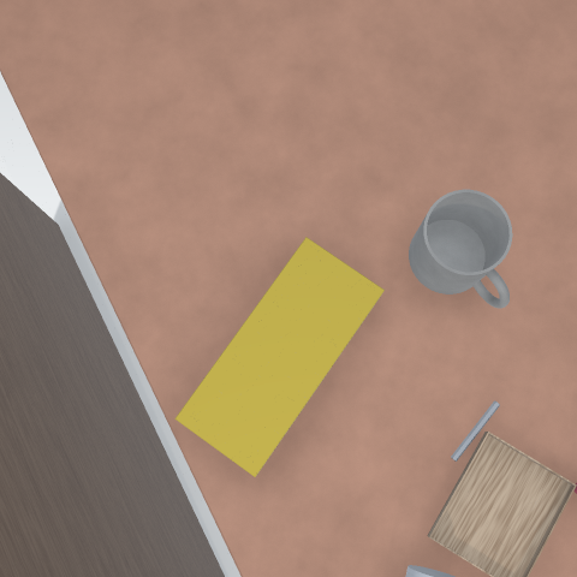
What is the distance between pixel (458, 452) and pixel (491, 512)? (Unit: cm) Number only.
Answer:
6.8
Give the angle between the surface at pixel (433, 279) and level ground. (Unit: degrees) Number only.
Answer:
90
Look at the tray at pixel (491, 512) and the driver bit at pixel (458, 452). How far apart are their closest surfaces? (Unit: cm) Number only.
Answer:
0.5
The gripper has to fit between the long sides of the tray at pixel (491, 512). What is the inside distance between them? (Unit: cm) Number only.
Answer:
10.0
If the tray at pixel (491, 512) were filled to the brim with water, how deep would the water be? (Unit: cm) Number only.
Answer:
1.1
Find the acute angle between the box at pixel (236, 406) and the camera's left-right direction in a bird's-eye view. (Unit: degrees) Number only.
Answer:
55
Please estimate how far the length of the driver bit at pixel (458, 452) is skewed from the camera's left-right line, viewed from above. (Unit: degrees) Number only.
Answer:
50
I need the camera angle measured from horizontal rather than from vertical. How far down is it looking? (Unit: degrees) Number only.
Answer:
79
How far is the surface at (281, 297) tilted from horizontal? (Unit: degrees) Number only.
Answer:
0
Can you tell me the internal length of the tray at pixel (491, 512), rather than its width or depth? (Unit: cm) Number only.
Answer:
12.0
